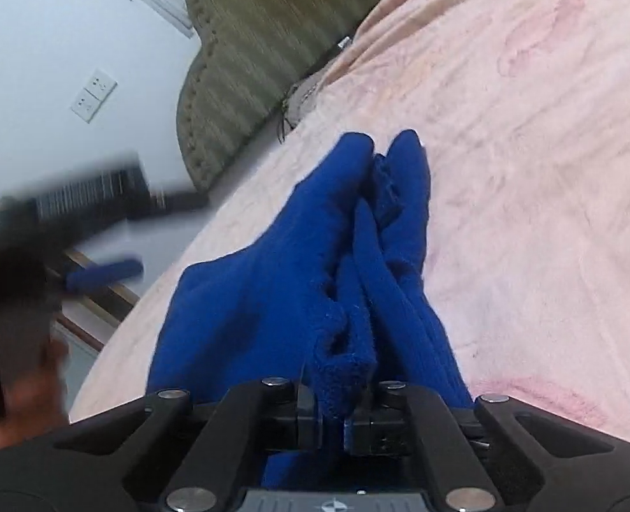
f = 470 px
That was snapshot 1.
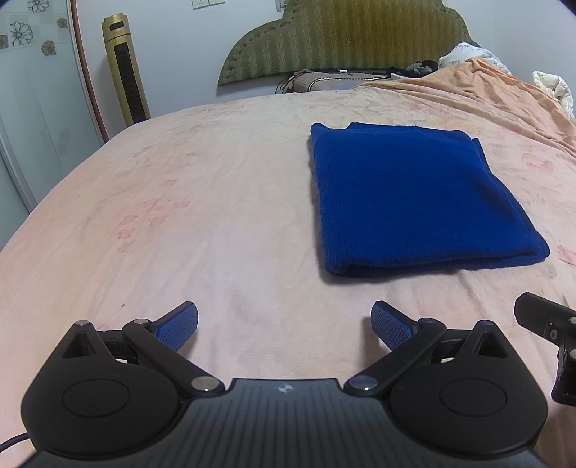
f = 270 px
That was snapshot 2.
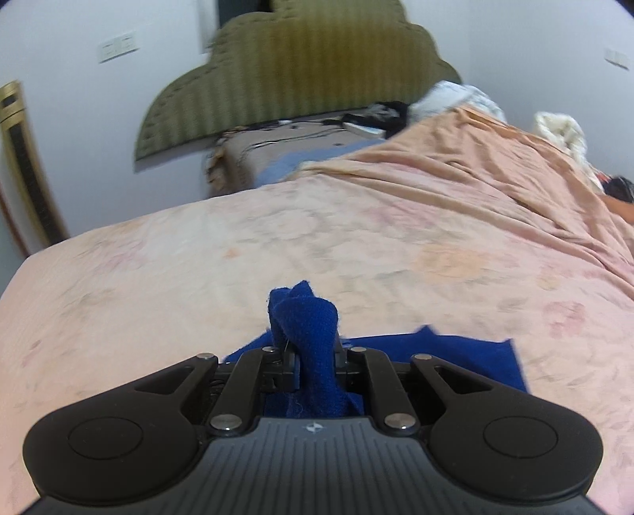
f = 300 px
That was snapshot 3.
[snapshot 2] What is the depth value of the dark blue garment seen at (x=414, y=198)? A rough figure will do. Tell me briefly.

The camera is 21 cm from the dark blue garment seen at (x=414, y=198).

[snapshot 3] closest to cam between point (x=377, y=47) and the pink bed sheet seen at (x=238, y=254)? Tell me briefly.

That would be the pink bed sheet seen at (x=238, y=254).

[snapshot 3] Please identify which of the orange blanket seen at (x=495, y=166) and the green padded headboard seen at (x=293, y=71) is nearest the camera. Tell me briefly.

Going with the orange blanket.

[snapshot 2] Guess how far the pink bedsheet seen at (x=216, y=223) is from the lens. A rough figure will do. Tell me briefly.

Close to 25 cm.

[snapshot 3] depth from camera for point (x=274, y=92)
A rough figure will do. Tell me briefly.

It's 118 cm away.

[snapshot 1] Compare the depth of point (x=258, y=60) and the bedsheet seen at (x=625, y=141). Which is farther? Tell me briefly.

Point (x=258, y=60) sits farther back.

